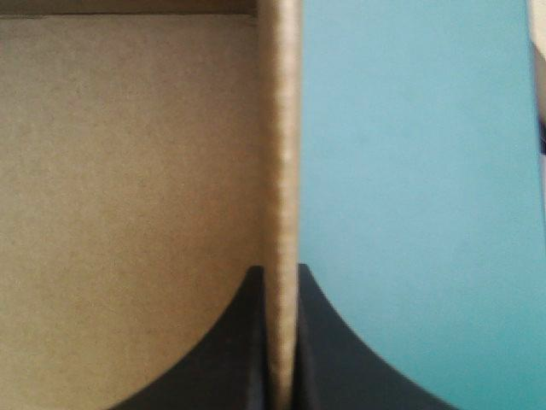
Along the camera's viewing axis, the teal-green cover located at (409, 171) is 27 cm out.
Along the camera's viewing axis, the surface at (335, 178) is 27 cm out.
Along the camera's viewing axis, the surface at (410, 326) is 26 cm out.
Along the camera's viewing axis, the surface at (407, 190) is 27 cm out.
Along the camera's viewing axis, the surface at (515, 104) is 28 cm out.
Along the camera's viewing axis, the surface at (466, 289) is 27 cm out.
